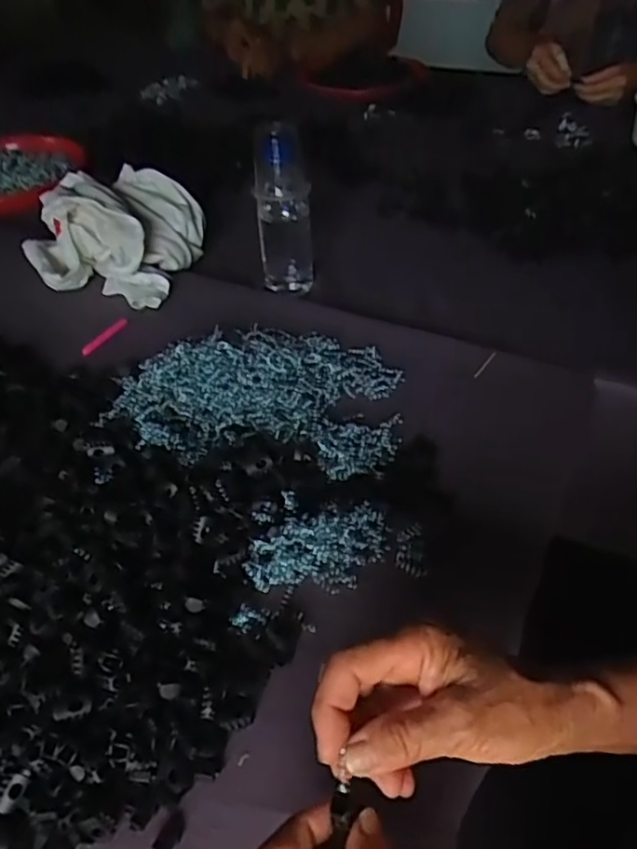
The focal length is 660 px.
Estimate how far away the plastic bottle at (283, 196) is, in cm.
72.3
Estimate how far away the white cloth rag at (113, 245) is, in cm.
77.1
